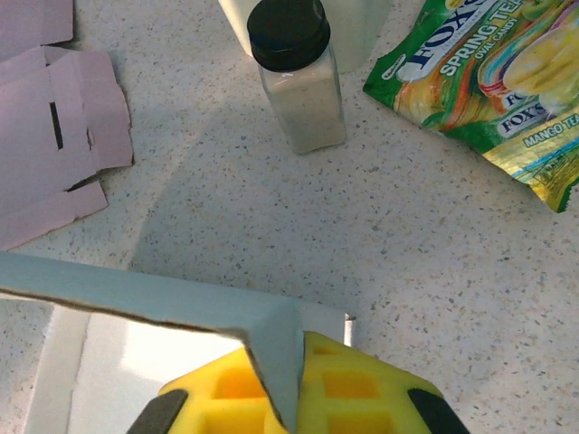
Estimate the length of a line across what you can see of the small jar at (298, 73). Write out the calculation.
True size ≈ 4.1 cm
Edges: (262, 80), (335, 67)
Apparent size = √((335 - 262)² + (80 - 67)²) = 74 px
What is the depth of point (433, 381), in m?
0.209
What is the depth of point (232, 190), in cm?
27.8
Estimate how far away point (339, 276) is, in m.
0.240
